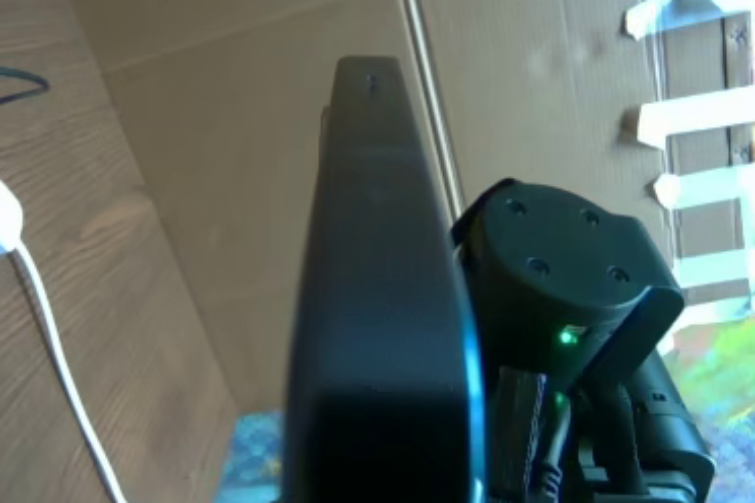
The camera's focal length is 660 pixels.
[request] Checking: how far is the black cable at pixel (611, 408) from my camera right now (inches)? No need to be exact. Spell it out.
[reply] ten inches
